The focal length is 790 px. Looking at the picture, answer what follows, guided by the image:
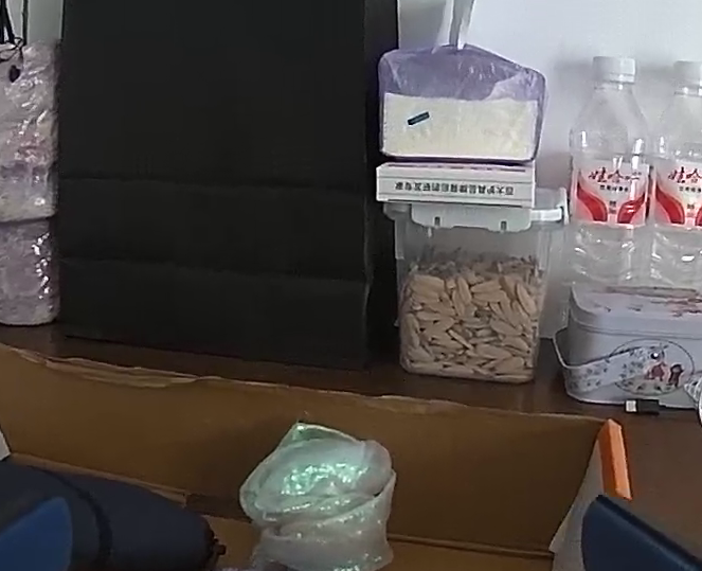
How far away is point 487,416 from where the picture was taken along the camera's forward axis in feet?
1.049

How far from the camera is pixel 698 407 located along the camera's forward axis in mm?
485

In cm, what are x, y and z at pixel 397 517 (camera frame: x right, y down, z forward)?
(2.1, 10.4, 34.4)

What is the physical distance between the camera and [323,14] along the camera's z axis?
0.507 metres

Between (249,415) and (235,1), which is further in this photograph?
(235,1)

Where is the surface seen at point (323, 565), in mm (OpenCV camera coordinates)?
(-10, 108, 292)

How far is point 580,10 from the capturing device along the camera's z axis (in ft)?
1.869

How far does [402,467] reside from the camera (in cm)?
33.7

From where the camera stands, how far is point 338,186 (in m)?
0.531

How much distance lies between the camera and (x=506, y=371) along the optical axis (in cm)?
53.3

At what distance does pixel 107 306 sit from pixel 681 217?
0.445 m

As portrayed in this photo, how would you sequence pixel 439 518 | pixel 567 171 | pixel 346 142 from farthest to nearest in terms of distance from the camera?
1. pixel 567 171
2. pixel 346 142
3. pixel 439 518

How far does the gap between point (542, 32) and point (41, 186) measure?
0.419 meters

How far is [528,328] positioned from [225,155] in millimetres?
244

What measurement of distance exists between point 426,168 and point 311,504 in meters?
0.249

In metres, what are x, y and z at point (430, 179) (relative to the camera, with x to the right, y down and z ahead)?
(0.049, -0.065, 0.479)

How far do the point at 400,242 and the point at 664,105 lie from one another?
0.230 meters

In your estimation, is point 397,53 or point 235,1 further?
point 235,1

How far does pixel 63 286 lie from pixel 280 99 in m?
0.242

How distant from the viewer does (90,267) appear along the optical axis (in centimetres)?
60.5

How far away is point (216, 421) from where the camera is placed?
358mm

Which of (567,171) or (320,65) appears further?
(567,171)

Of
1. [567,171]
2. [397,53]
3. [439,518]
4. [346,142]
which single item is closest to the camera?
[439,518]
